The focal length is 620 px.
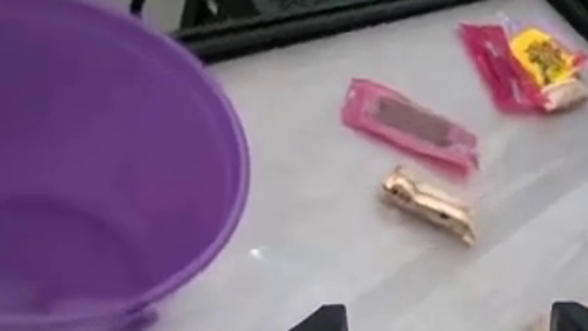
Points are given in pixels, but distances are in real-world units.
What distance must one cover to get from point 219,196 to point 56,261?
0.113 metres

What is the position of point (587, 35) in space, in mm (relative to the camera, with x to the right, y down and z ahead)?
(339, -153, 691)

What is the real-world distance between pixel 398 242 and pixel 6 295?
0.223 m

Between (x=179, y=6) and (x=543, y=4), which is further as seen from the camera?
(x=179, y=6)

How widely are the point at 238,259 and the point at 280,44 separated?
192 millimetres

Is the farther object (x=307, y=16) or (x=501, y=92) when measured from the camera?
(x=501, y=92)

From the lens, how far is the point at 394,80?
506 mm

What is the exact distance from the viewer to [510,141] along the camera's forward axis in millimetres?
511

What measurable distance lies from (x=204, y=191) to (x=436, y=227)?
206 mm

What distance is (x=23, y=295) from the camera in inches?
11.87

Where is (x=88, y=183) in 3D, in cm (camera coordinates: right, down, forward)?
(-9.9, 1.0, 32.0)

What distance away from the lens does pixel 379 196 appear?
0.419 meters

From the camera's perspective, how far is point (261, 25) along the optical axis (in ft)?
1.533

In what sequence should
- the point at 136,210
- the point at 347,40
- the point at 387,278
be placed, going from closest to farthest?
the point at 136,210, the point at 387,278, the point at 347,40

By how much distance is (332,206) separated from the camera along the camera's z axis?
0.399 m

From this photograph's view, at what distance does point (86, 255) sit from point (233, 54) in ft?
0.625

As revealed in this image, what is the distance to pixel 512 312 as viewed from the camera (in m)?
0.391

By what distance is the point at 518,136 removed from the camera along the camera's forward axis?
520 mm

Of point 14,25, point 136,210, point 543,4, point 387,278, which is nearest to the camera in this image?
point 14,25

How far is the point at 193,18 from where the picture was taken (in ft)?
3.722

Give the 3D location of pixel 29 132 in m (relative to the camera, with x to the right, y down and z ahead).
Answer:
(-0.117, -0.014, 0.301)

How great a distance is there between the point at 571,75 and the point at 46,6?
0.497 metres

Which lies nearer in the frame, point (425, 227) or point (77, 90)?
point (77, 90)
